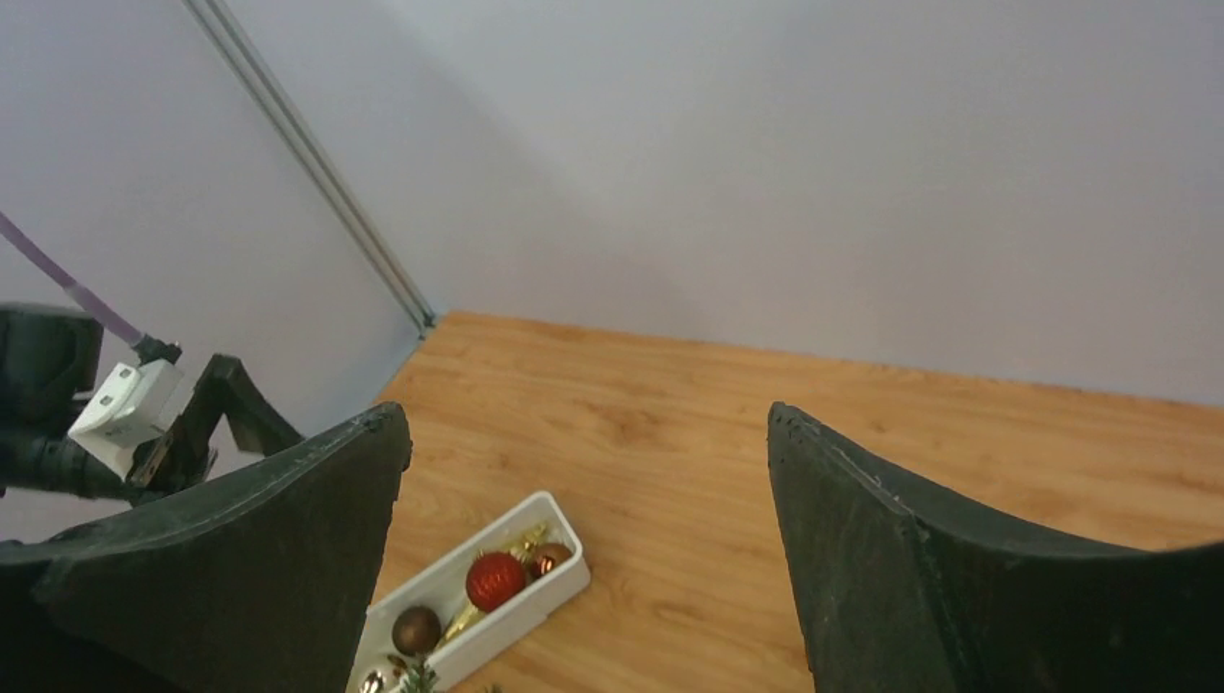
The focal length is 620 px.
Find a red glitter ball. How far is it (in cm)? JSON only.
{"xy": [495, 573], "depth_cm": 58.8}
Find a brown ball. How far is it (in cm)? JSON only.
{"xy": [419, 627], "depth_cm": 61.0}
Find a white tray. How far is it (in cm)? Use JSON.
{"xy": [430, 591], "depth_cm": 63.8}
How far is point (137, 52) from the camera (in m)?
0.710
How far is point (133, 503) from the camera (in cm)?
38.8
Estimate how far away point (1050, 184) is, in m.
0.489
